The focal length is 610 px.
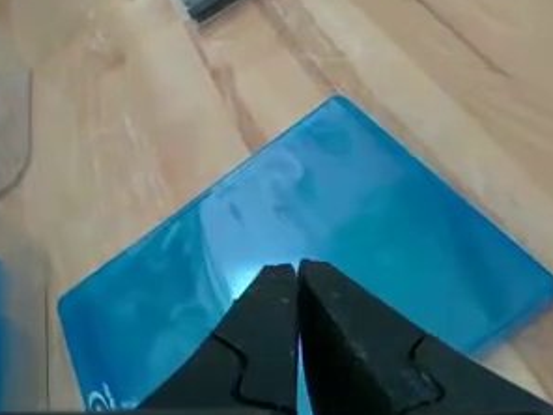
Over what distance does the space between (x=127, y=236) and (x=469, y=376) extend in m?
0.27

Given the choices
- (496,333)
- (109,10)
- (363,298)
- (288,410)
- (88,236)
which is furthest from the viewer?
(109,10)

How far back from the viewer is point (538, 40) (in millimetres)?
291

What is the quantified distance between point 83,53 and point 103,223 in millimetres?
186

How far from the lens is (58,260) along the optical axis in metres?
0.33

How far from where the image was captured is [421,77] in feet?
1.00

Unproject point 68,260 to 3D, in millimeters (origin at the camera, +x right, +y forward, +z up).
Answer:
(-114, 323, -29)

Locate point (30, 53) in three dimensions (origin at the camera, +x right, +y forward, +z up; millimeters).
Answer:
(-208, 490, 130)

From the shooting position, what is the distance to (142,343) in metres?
0.26

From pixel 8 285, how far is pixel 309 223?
17.8 cm

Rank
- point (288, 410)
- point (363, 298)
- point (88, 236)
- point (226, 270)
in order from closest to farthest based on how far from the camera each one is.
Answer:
point (288, 410)
point (363, 298)
point (226, 270)
point (88, 236)

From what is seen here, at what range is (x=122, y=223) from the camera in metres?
0.33

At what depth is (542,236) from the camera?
9.22 inches

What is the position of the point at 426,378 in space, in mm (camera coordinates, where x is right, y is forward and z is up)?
(16, 66, -18)

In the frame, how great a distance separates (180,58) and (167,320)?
0.20 m

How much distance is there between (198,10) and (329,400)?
0.37 metres

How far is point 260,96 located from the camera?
0.34 m

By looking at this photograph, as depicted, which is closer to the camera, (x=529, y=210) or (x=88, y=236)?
(x=529, y=210)

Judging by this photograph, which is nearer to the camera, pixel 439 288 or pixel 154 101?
pixel 439 288

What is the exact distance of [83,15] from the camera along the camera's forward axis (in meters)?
0.49

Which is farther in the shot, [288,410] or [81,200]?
[81,200]

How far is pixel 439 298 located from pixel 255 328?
15.6 cm

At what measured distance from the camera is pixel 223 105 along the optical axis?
0.35 metres
